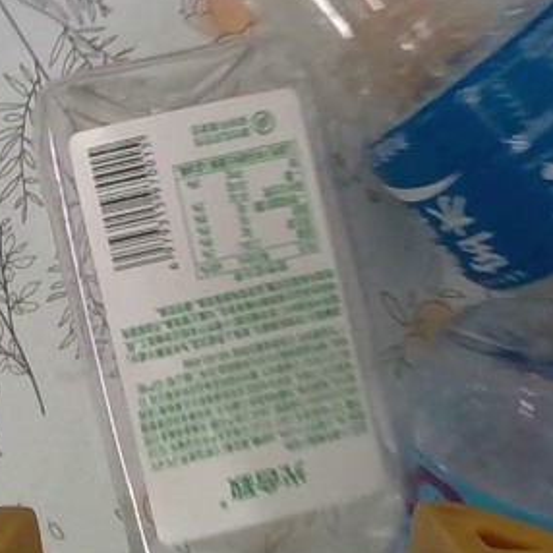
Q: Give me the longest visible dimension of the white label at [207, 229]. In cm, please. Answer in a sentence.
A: My estimate is 9.1 centimeters.
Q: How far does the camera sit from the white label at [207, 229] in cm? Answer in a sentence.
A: Its depth is about 16.8 centimeters.
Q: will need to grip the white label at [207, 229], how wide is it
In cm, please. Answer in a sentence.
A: That'd be about 5.2 centimeters.
